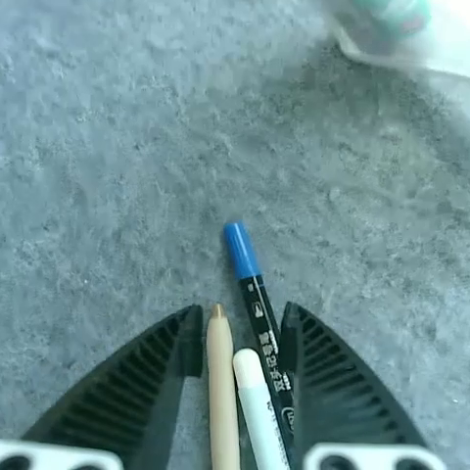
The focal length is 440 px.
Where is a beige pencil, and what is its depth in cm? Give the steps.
Position in the image: (221, 393)
Endpoints: (209, 388), (234, 386)
Span in the image = √((234 - 209)² + (388 - 386)²) = 25 px
Physical span ≈ 1.0 cm
Depth = focal length · physical span / span in the image = 440 · 1.0 / 25 = 17.6 cm
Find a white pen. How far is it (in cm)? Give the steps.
Position in the image: (255, 403)
Endpoints: (244, 414), (272, 407)
Span in the image = √((272 - 244)² + (414 - 407)²) = 29 px
Physical span ≈ 1.2 cm
Depth = focal length · physical span / span in the image = 440 · 1.2 / 29 = 18.2 cm
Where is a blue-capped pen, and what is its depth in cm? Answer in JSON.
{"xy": [243, 253], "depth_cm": 18.8}
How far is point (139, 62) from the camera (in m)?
0.21
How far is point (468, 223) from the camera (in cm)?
20.0
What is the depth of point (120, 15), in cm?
22.1
